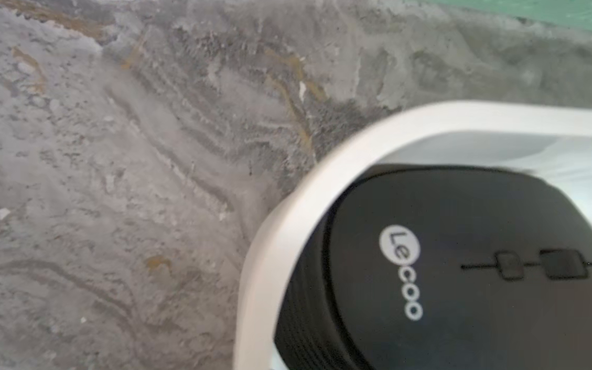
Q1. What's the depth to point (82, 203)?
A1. Roughly 10.9 cm.

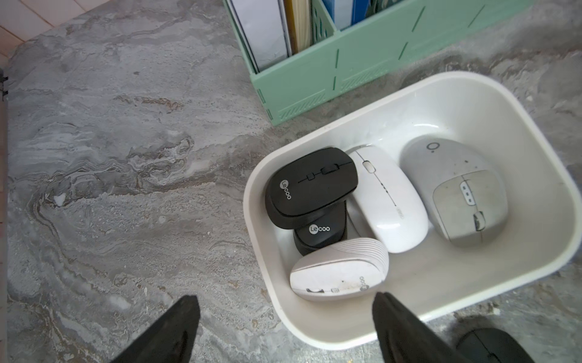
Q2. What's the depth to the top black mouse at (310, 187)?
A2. Roughly 19.0 cm.

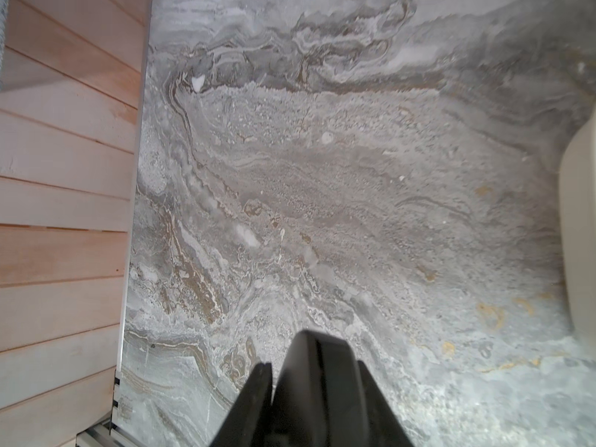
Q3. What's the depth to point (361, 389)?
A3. Roughly 6.9 cm.

